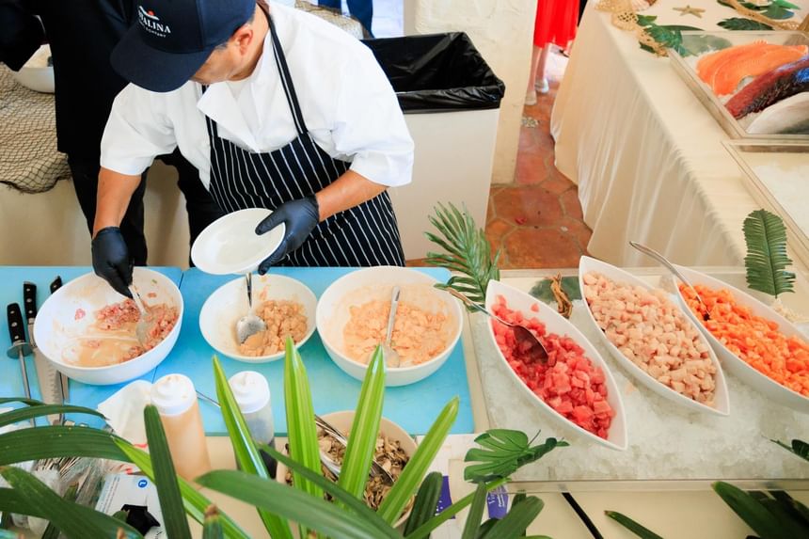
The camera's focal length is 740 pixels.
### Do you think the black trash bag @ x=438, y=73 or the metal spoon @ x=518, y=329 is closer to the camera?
metal spoon

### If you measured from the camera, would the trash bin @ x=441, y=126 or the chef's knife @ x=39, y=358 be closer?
chef's knife

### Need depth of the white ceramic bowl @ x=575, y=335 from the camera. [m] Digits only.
1.28

